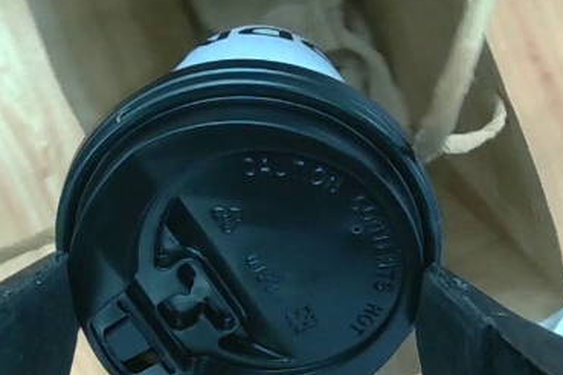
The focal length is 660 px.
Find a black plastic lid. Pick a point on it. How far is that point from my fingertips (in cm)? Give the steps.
Where the fingertips would meet: pixel (246, 272), depth ≈ 14.9 cm
Black plastic lid: pixel (249, 215), depth ≈ 13.3 cm
Ahead = object depth - fingertip depth = 13.3 - 14.9 = -1.6 cm
Right of the fingertips ≈ 0.1 cm
Down from the fingertips ≈ -1.3 cm
Straight-line distance = sqrt(ahead^2 + right^2 + down^2) = sqrt((-1.6)^2 + 0.1^2 + (-1.3)^2) = 2.1 cm
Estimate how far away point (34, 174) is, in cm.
43.0
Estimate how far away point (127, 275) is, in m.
0.137
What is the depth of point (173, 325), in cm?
14.3
